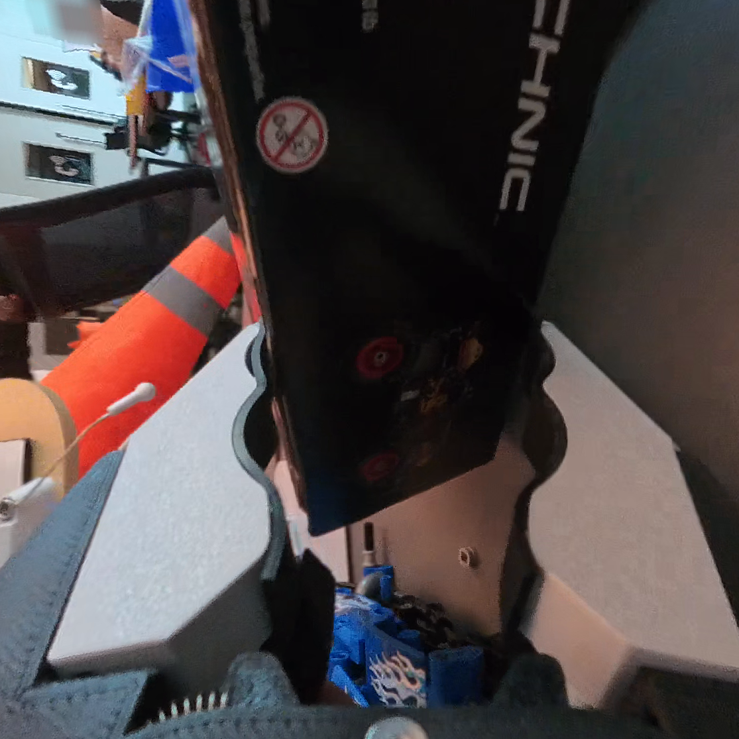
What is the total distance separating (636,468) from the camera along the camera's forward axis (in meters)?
0.083

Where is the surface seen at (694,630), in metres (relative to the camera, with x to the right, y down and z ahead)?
(0.039, 0.031, 0.060)

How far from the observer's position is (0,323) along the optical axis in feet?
7.670

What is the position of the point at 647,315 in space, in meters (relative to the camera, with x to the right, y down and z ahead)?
(0.072, -0.014, 0.133)

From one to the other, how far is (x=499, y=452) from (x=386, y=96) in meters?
0.129

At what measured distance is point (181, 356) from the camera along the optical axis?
513 mm

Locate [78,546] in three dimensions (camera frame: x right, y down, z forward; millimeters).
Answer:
(-39, 25, 76)

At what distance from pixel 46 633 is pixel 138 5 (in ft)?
12.614

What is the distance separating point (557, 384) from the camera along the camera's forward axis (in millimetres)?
104

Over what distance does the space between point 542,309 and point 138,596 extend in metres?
0.141

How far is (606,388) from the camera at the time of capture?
4.03 inches

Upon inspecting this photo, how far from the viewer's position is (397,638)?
16.2 cm

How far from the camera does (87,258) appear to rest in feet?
3.586

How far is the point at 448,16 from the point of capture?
9.0 cm

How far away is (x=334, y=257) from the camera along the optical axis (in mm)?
107
